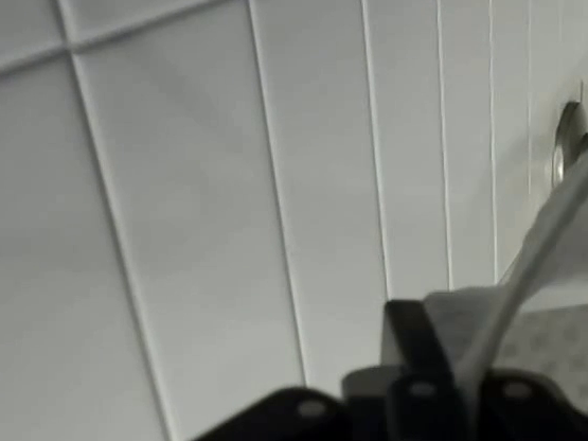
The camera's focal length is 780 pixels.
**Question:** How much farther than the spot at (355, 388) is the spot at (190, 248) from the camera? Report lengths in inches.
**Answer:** approximately 4.5 inches

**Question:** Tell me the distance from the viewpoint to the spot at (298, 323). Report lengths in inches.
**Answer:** approximately 12.5 inches

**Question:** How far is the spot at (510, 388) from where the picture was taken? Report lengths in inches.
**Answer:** approximately 5.0 inches

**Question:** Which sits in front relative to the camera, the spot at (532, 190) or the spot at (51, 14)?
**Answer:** the spot at (51, 14)

